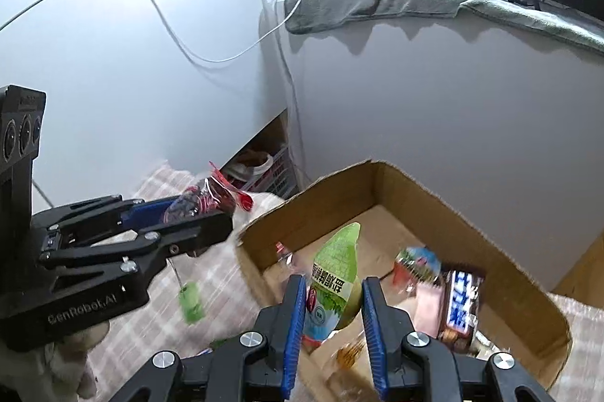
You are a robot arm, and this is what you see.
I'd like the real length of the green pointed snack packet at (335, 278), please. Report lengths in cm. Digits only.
4.7
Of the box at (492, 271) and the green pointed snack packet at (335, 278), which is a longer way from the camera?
box
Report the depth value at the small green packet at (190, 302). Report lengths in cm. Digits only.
27.4
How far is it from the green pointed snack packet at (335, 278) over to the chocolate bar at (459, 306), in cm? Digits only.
12.3
